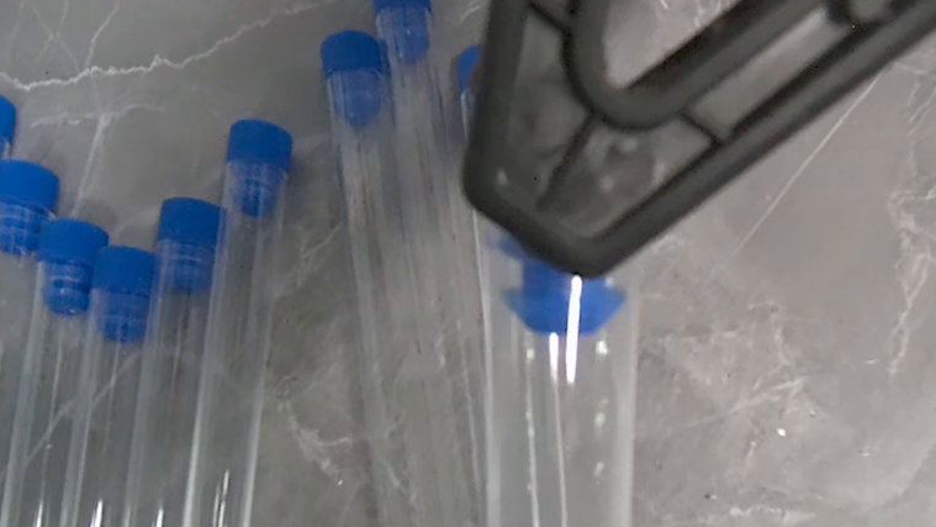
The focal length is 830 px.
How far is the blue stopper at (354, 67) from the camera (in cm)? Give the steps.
Physical span ≈ 2.6 cm
Edges: (347, 31), (367, 124)
Span in the image = √((367 − 347)² + (124 − 31)²) = 95 px
Depth = focal length × physical span ÷ span in the image = 830 × 2.6 ÷ 95 = 22.7 cm
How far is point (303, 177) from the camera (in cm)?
22.1
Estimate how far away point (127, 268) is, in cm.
21.2
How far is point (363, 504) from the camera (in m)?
0.198
